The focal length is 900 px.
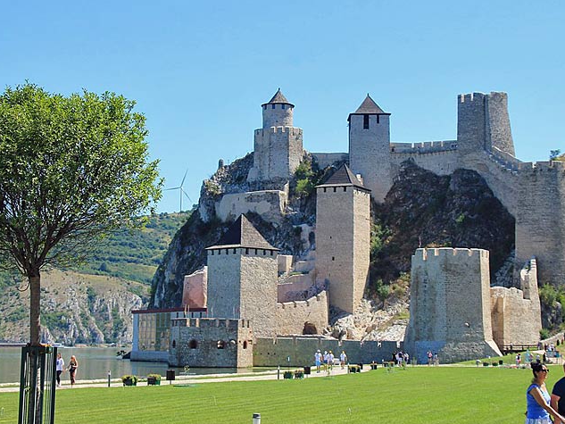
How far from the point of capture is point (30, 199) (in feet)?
55.1

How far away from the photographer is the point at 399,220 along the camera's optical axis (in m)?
65.9

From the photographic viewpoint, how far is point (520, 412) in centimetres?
1878

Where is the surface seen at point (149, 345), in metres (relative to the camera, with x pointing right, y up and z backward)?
(-8.66, -8.72, -58.80)

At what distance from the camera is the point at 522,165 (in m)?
55.9

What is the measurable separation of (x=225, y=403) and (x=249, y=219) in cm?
4656

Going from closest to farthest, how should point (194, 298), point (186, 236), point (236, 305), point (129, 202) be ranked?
point (129, 202)
point (236, 305)
point (194, 298)
point (186, 236)

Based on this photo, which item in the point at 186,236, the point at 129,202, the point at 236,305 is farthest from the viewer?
the point at 186,236

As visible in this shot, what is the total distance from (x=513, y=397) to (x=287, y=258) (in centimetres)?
4054

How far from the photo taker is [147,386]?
29130 millimetres

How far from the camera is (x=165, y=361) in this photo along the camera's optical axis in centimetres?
5656

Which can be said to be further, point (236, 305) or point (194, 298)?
point (194, 298)

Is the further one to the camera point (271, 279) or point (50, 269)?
point (271, 279)

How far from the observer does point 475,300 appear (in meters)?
44.0

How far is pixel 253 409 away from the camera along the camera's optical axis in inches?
802

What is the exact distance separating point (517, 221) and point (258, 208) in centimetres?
2113

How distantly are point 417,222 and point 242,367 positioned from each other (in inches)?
868

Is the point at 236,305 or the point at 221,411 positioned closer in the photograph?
the point at 221,411

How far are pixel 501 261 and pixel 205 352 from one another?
20.5 m

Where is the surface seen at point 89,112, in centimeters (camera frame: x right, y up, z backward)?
(-386, 200, -1812)

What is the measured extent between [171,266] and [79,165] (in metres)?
57.0

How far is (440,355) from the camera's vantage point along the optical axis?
43.8 meters

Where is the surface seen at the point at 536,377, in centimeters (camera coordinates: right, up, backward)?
(337, -219, -1188)
